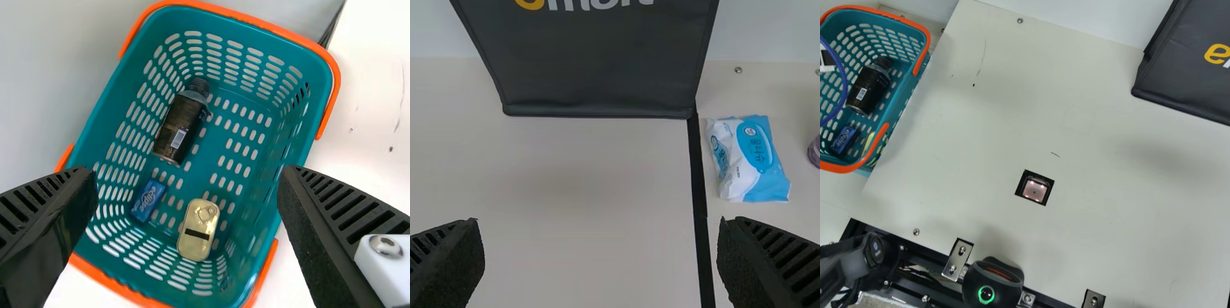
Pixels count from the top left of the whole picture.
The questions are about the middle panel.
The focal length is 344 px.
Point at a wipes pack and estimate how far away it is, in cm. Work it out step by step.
Location: (750, 162)
Edge pixels: (736, 117), (757, 202)
Span in pixels = √((757 − 736)² + (202 − 117)²) = 88 px
Actual span ≈ 12.3 cm
Distance = focal length × actual span ÷ span in pixels = 344 × 12.3 ÷ 88 = 48.1 cm
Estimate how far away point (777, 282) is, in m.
0.080
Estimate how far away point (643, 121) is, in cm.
53.9
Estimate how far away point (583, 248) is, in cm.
44.8
